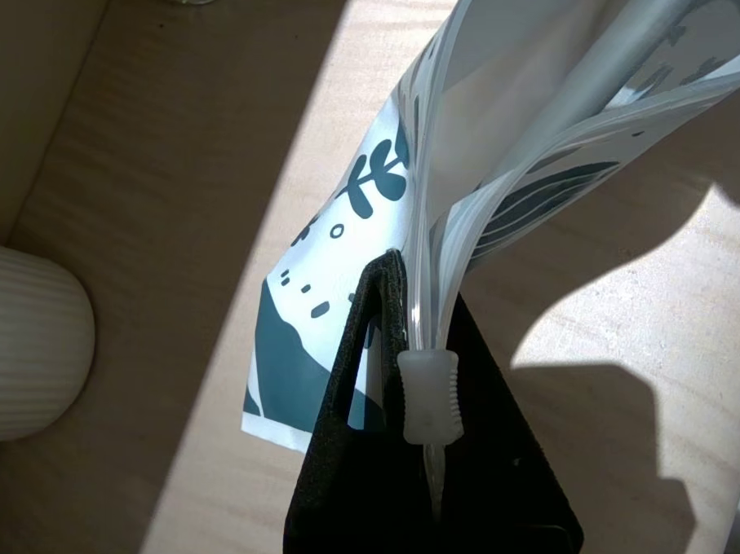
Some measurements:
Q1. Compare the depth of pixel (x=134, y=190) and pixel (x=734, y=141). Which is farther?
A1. pixel (x=134, y=190)

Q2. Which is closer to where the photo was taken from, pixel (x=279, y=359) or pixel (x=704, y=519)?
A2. pixel (x=279, y=359)

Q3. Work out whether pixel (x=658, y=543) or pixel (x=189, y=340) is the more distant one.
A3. pixel (x=189, y=340)

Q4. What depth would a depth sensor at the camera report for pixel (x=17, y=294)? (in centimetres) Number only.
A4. 21.8

